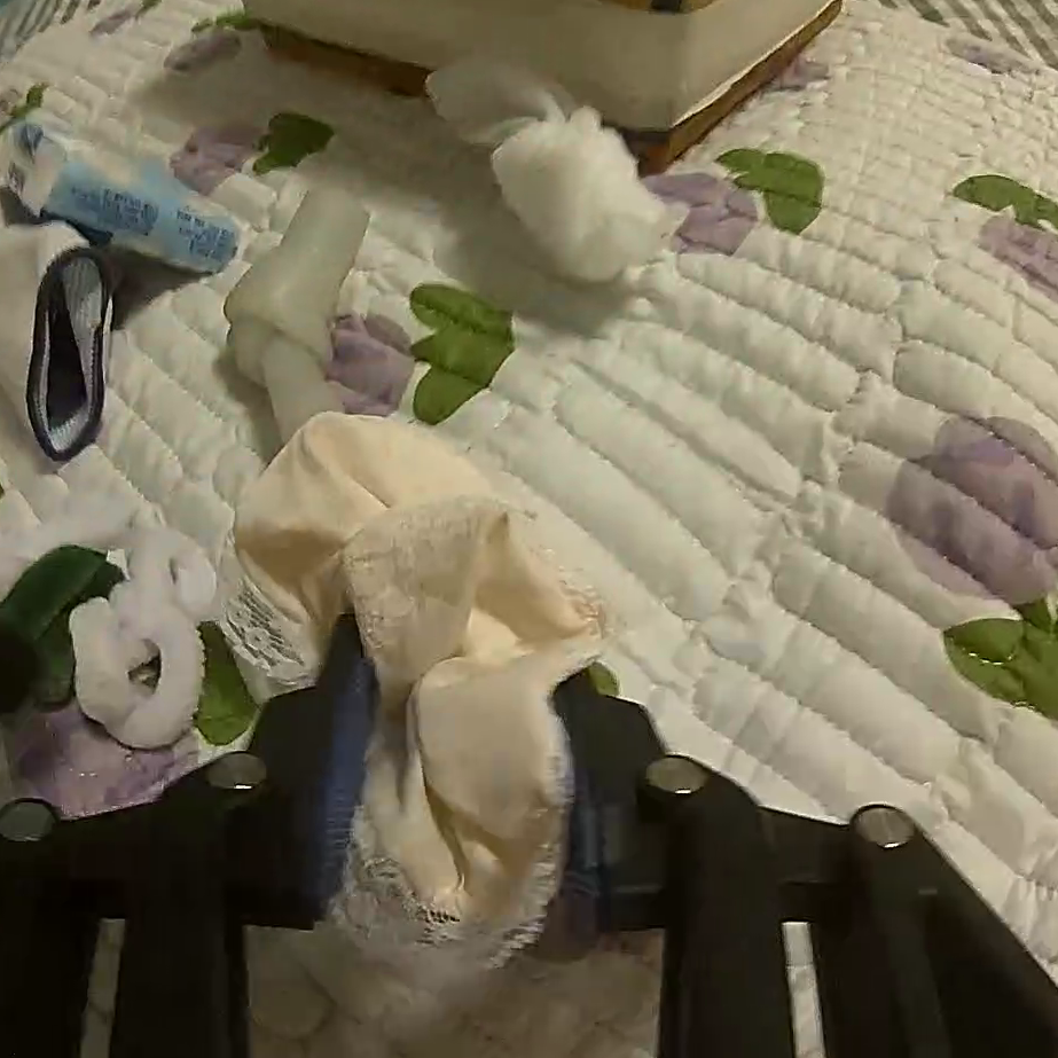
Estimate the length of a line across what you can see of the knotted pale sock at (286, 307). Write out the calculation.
Physical size ≈ 3.0 cm
Endpoints: (226, 299), (335, 314)
Apparent size = √((335 − 226)² + (314 − 299)²) = 110 px
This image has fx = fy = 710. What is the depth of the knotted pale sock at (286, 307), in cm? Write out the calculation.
Distance from the camera = focal length × physical size ÷ apparent size = 710 × 3.0 ÷ 110 = 19.4 cm
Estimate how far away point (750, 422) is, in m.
0.149
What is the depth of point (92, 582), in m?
0.131
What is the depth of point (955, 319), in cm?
14.3
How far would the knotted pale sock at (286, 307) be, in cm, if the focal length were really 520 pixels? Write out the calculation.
Distance from the camera = focal length × physical size ÷ apparent size = 520 × 3.0 ÷ 110 = 14.2 cm
